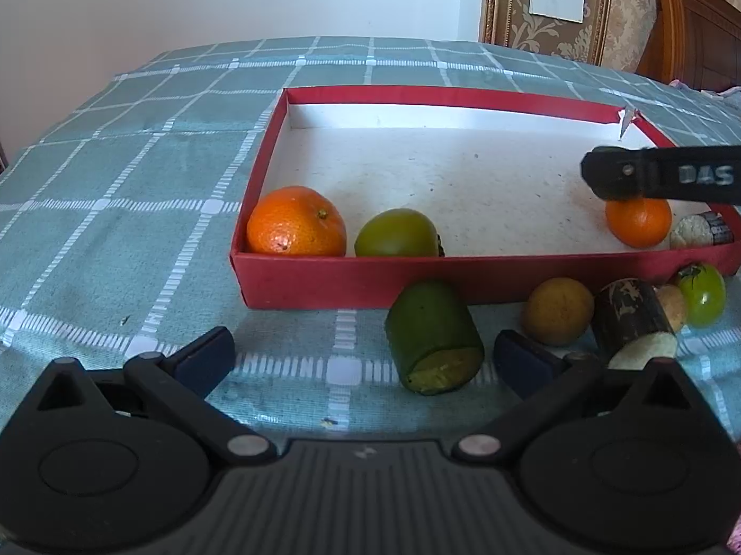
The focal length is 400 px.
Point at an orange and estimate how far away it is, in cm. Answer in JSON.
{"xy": [294, 220], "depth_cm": 15.1}
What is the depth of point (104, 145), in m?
0.29
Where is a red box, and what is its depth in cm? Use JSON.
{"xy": [276, 282], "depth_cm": 15.2}
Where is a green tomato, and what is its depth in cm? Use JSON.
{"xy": [699, 282], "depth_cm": 14.2}
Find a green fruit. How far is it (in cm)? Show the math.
Pixel: (402, 232)
Edges: (359, 232), (436, 232)
Size in pixels = 436 - 359 = 77 px
Actual size ≈ 3.2 cm
Distance from the camera = focal length × actual size / size in pixels = 400 × 3.2 / 77 = 16.6 cm
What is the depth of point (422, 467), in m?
0.06
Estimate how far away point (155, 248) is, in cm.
19.6
